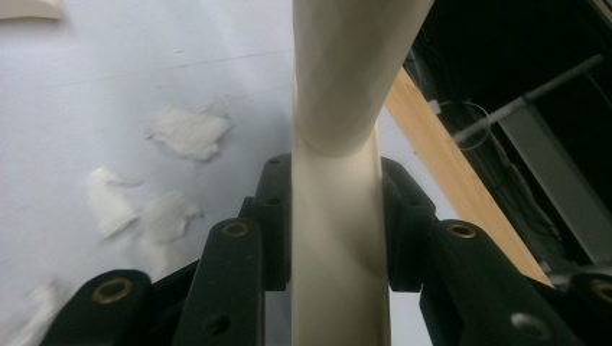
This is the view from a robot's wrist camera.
Report the depth value at point (566, 81). (Unit: mm) A rough figure will do.
=> Around 1157 mm.
Report the depth value at point (593, 196). (Unit: mm) A rough figure will do.
=> Around 1231 mm.
Report the depth value at point (601, 152). (Unit: mm) A rough figure will do.
=> Around 1162 mm.
Report the depth value at the brush handle at (337, 238). (Unit: mm) A rough figure will do.
=> Around 86 mm.
Report the depth value at point (312, 250). (Unit: mm) A rough figure will do.
=> Around 85 mm.
Report the depth value at point (524, 92). (Unit: mm) A rough figure will do.
=> Around 1274 mm.
